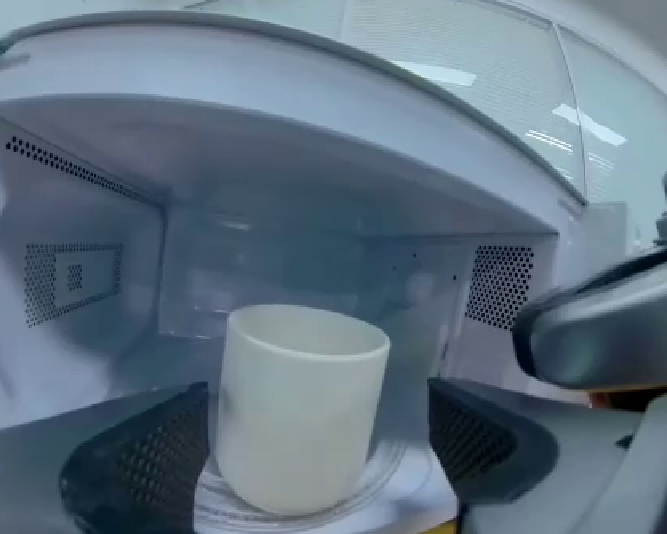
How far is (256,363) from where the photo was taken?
0.087 meters

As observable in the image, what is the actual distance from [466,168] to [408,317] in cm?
18.6

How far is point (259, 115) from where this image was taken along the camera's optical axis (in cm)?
6.2

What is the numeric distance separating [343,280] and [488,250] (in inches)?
8.59

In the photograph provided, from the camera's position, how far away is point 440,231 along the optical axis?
19.7 centimetres

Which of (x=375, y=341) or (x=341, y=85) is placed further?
(x=375, y=341)

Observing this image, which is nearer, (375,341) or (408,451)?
(375,341)

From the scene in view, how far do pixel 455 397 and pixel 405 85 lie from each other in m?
0.107

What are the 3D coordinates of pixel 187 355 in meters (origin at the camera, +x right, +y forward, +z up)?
(-0.177, 0.258, -0.110)

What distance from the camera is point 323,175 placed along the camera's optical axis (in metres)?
0.111

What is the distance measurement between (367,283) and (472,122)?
0.267 m

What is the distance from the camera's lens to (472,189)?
9.2cm

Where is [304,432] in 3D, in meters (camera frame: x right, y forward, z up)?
(-0.011, 0.087, -0.068)

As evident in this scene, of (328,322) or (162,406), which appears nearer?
(162,406)

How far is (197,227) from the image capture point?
0.963 feet

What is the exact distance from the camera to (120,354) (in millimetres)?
190

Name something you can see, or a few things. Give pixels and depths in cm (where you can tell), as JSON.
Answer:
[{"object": "glass turntable", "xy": [408, 486]}, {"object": "off-white cup", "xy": [296, 403], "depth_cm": 8.6}]

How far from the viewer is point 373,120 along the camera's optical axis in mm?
72
